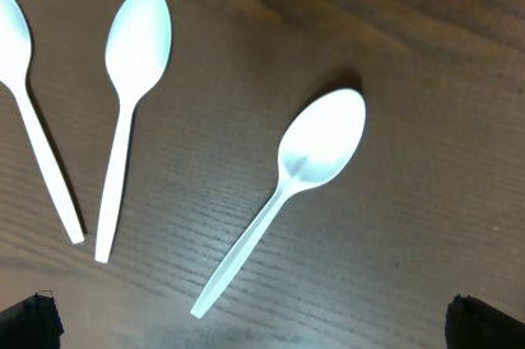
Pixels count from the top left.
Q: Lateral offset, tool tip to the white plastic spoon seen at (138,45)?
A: left: 6.3 centimetres
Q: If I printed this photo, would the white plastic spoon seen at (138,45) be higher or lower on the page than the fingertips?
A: higher
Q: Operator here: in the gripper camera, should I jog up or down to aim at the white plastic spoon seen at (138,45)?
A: up
